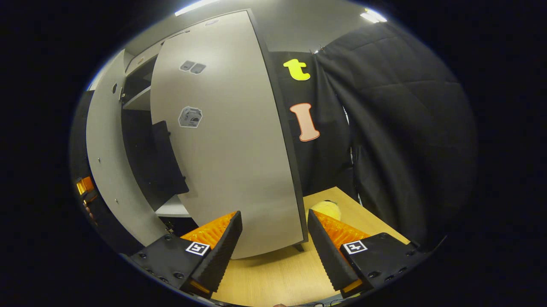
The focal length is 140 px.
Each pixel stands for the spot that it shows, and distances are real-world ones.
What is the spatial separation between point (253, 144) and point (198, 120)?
10.9 centimetres

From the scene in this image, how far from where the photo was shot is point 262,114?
234 millimetres

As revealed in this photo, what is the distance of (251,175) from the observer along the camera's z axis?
0.24 meters

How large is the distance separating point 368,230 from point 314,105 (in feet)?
3.19

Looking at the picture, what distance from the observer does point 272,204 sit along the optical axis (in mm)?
267

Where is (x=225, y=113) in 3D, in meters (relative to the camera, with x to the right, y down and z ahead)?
(-0.083, -0.085, 0.212)

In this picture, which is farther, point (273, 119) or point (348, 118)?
point (348, 118)

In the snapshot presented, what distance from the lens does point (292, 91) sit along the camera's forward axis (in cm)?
89.7

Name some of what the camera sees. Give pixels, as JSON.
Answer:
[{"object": "shelf", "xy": [139, 100]}]

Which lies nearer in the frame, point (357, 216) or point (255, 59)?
point (255, 59)

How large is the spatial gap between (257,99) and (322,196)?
2.597 ft

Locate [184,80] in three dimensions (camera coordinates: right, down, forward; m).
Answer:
(-0.165, -0.161, 0.174)

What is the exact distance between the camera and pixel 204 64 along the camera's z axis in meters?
0.18

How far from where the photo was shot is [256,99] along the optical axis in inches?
8.88

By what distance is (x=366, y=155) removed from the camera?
840 millimetres

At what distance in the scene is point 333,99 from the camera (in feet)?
2.99

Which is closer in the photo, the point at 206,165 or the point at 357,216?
the point at 206,165

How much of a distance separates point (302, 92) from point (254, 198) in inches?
37.41
